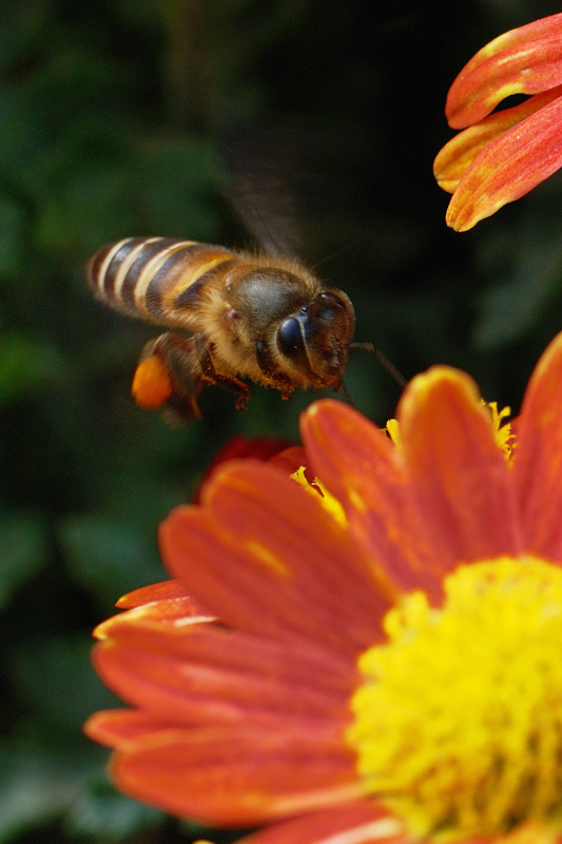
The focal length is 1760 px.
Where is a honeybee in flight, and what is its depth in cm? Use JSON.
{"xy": [224, 320], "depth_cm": 7.4}
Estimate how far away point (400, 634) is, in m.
0.053
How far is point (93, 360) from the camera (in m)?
0.098
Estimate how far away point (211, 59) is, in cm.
9.9
